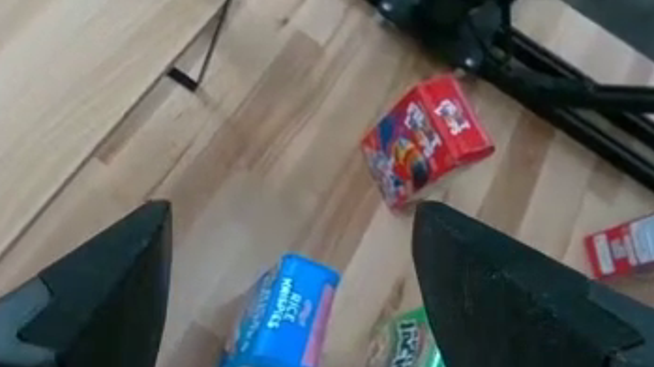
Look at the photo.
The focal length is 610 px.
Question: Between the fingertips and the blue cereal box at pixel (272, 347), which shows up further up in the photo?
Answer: The fingertips

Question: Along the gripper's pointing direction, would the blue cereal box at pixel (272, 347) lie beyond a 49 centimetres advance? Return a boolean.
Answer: False

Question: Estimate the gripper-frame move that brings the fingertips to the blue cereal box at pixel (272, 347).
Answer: 0.6 centimetres right, 20.2 centimetres down and 20.9 centimetres forward

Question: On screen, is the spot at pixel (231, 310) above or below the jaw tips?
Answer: Below

